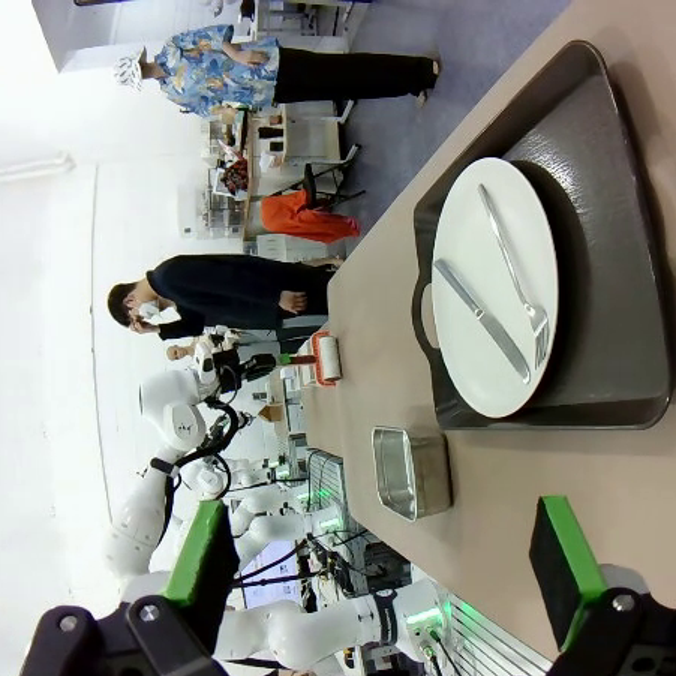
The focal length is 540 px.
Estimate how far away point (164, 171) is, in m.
4.275
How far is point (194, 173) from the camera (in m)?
4.394
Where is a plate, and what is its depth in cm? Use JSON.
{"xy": [498, 285], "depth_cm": 53.2}
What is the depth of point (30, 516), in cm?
359.9
